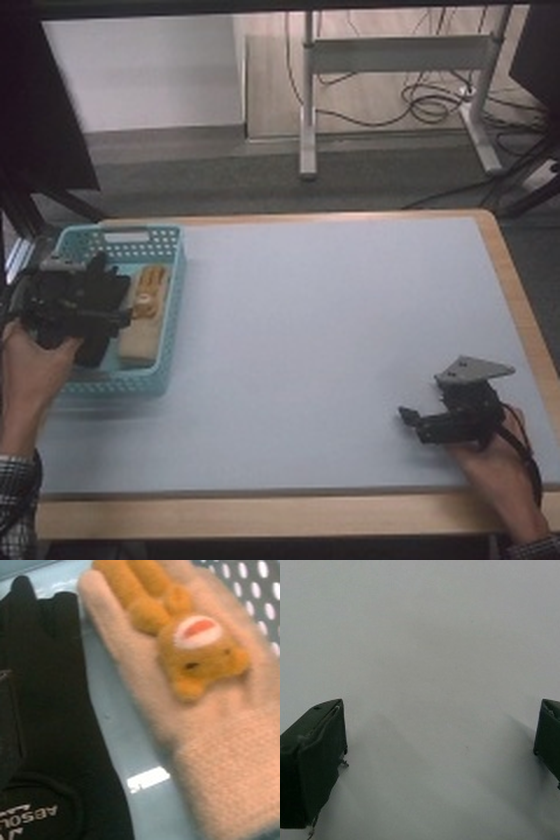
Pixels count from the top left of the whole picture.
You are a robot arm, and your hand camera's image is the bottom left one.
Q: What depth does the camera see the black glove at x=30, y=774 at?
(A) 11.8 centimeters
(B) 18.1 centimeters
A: B
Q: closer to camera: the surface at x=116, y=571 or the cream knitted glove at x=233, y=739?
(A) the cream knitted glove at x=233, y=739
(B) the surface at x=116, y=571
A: A
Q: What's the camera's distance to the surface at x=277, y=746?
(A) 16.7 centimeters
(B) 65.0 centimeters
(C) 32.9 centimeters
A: A
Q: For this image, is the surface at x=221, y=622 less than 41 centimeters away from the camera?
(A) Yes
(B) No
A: A
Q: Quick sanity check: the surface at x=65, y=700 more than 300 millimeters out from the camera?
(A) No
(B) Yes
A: A
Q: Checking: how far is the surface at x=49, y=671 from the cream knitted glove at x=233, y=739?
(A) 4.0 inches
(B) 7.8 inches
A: A
